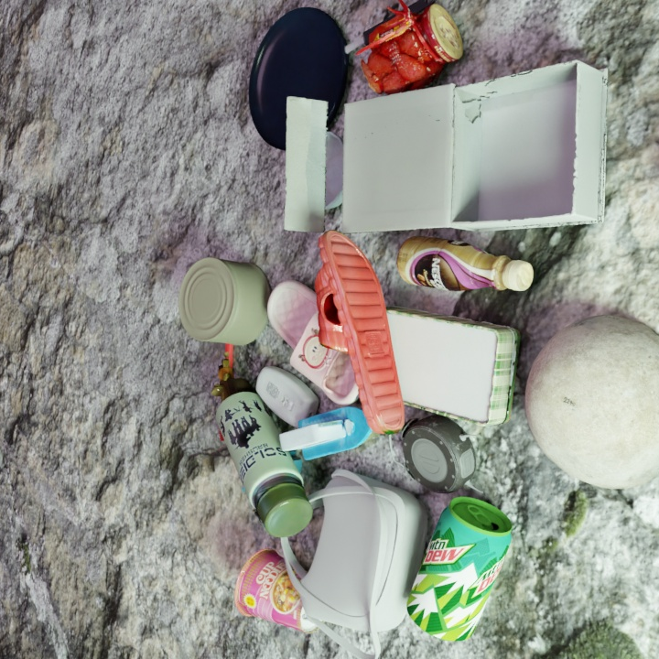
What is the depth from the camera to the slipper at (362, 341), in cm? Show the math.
Opposite edges: (336, 230), (372, 429)
True span across the line of sight ~ 23.9 cm
Apparent span = sqrt((372 - 336)**2 + (429 - 230)**2) = 202 px
Focal length ~ 840 px
Depth = focal length * true span / apparent span = 840 * 23.9 / 202 = 99.4 cm
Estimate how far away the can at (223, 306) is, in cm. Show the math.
Opposite edges: (179, 296), (268, 296)
True span across the line of sight ~ 13.3 cm
Apparent span = 268 - 179 = 89 px
Depth = focal length * true span / apparent span = 840 * 13.3 / 89 = 125.5 cm
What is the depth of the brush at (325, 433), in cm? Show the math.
Opposite edges: (281, 446), (367, 422)
True span across the line of sight ~ 11.7 cm
Apparent span = sqrt((367 - 281)**2 + (446 - 422)**2) = 89 px
Depth = focal length * true span / apparent span = 840 * 11.7 / 89 = 110.4 cm
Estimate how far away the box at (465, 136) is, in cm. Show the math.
Opposite edges: (285, 152), (605, 144)
True span across the line of sight ~ 36.8 cm
Apparent span = sqrt((605 - 285)**2 + (152 - 144)**2) = 320 px
Depth = focal length * true span / apparent span = 840 * 36.8 / 320 = 96.6 cm
